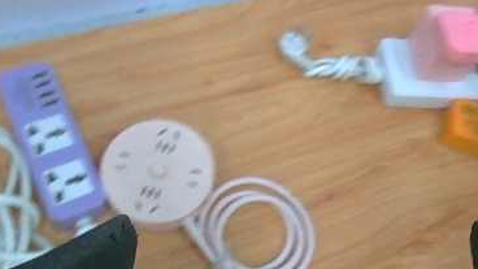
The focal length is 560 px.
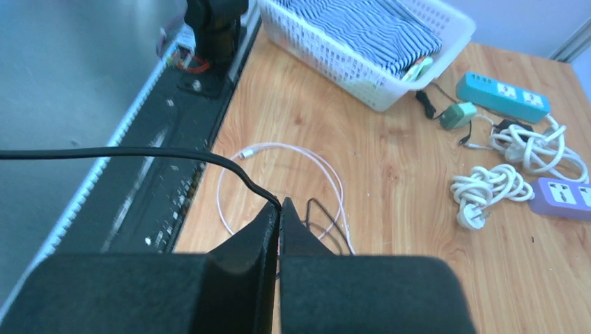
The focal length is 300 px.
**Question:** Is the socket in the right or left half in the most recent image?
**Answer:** right

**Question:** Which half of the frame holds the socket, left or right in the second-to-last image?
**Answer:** left

